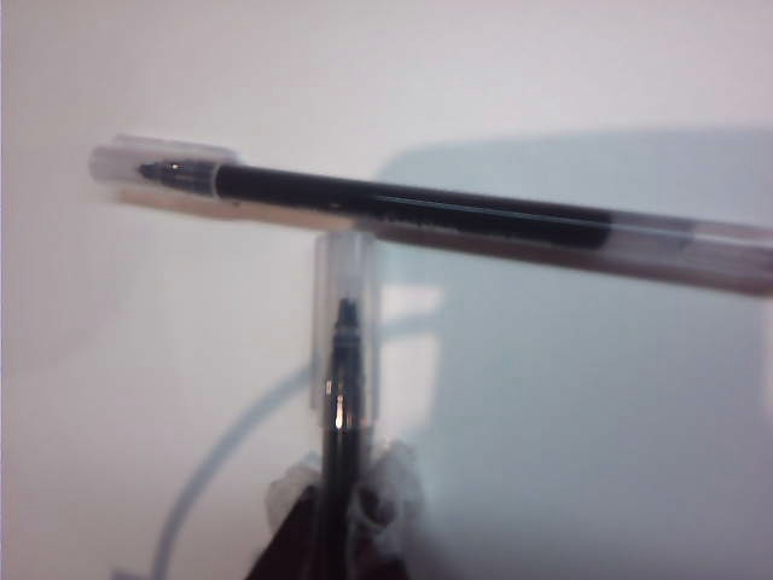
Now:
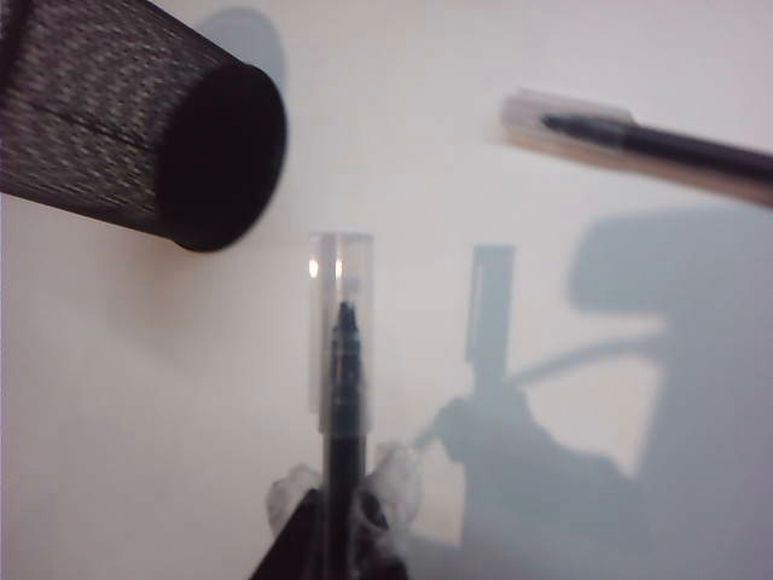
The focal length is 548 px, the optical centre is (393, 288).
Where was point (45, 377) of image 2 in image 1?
out of view
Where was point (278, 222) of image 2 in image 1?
out of view
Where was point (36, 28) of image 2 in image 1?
out of view
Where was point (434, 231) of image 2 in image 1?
out of view
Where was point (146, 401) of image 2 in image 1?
out of view
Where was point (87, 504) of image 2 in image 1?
out of view
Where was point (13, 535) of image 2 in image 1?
out of view
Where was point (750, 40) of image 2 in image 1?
out of view
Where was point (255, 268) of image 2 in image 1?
out of view
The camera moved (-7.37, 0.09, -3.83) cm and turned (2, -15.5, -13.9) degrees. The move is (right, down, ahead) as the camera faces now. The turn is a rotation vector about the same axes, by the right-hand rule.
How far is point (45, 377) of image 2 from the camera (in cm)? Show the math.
Match in image 1: out of view, so can't triangulate
Depth ~ 30.2 cm
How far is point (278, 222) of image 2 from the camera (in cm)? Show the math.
Match in image 1: out of view, so can't triangulate
Depth ~ 22.3 cm
